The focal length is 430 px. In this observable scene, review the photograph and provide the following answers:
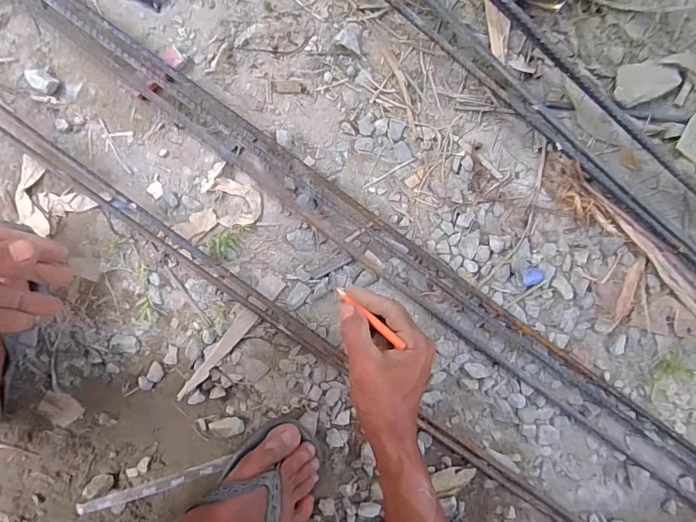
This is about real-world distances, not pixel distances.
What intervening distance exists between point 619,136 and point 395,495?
46.2 cm

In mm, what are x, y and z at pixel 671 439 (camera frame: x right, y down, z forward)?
(401, 221, 539)

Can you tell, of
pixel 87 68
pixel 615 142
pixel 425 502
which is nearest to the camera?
pixel 425 502

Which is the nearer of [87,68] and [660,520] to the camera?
[87,68]

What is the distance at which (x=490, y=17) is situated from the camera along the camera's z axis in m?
0.483

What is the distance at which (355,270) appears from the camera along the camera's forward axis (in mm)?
511

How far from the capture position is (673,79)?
0.486 metres

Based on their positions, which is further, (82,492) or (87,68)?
(82,492)

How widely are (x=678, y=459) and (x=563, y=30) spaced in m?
0.537

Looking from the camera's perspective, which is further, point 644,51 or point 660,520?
point 660,520

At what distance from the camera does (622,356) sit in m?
0.533

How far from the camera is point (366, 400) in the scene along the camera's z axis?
14.66 inches

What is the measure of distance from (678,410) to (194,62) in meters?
0.709

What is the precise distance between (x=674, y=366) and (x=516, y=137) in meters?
0.344

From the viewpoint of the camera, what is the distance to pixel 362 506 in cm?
54.1

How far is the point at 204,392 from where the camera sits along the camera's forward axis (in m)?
0.518

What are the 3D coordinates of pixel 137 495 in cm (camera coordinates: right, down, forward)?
(-25.4, 28.2, 50.8)

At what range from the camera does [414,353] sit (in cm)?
37.8

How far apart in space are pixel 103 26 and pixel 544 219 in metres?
0.532

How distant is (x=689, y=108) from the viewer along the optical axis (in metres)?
0.501

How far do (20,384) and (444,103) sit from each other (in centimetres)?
60.3

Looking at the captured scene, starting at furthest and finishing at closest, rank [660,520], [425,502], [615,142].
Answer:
[660,520]
[615,142]
[425,502]

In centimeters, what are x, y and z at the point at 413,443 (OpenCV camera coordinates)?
(5.8, 16.3, 38.3)
